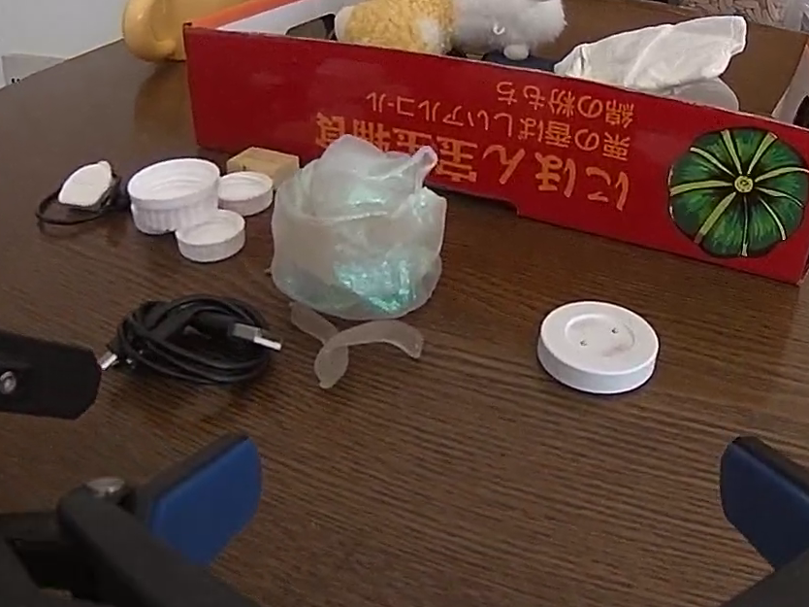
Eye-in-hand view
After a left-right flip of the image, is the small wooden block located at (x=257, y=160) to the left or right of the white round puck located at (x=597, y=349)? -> right
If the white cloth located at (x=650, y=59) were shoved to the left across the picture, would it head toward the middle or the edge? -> the middle
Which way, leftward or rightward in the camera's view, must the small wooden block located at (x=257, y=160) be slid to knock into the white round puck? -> rightward
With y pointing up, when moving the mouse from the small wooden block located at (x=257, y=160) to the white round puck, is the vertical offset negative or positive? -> negative
